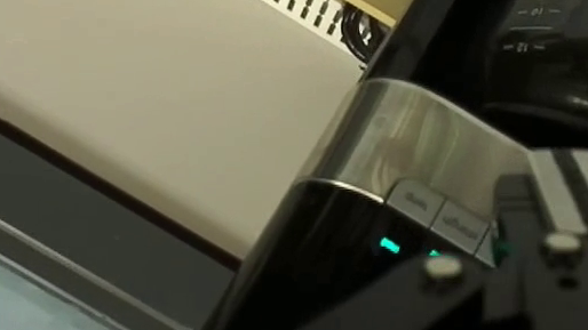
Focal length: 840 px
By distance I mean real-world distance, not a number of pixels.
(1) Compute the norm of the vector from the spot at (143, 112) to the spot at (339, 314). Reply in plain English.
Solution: In the real scene, the spot at (143, 112) and the spot at (339, 314) are separated by 55.9 cm, point to point.
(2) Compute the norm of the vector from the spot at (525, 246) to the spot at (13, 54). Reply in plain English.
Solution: In the real scene, the spot at (525, 246) and the spot at (13, 54) are separated by 58.5 cm, point to point.
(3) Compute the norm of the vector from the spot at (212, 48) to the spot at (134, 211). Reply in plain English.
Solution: In the real scene, the spot at (212, 48) and the spot at (134, 211) are separated by 14.9 cm, point to point.
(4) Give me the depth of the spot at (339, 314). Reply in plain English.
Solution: From the look of it, the spot at (339, 314) is 11.2 cm from the camera.
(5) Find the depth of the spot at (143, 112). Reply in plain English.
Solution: Relative to the camera, the spot at (143, 112) sits at a depth of 65.6 cm.
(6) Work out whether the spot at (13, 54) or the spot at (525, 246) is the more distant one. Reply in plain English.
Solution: Comparing the spot at (13, 54) with the spot at (525, 246), the object at greater depth is the spot at (13, 54).
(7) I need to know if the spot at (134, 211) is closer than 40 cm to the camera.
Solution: no
